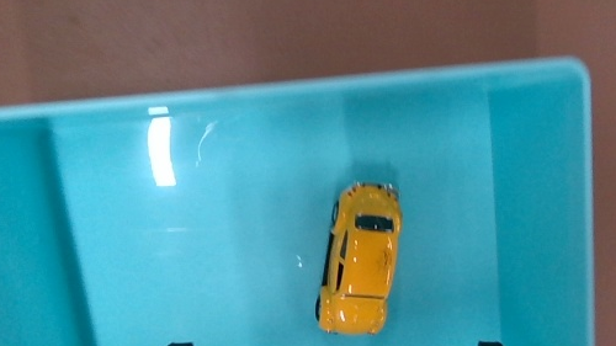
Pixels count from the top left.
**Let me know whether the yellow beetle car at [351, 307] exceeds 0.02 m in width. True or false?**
True

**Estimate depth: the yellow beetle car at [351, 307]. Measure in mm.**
Approximately 311 mm

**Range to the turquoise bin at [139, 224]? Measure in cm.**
Approximately 30.5 cm

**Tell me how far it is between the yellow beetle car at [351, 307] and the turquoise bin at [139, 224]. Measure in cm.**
Approximately 14.7 cm

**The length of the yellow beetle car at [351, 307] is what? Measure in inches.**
Approximately 4.0 in

